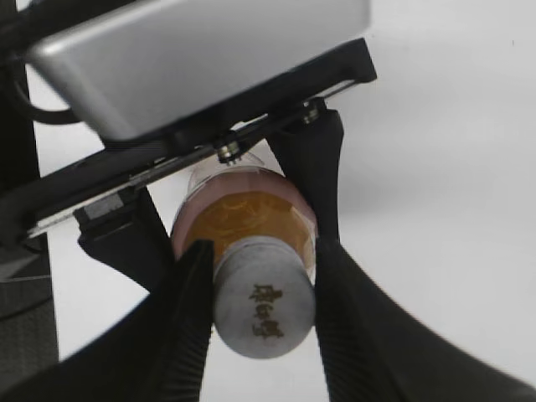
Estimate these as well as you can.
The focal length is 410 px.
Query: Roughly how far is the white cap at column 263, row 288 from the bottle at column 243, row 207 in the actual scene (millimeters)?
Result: About 45 mm apart.
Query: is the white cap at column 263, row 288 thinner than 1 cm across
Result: no
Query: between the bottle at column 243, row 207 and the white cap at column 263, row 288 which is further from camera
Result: The bottle is more distant.
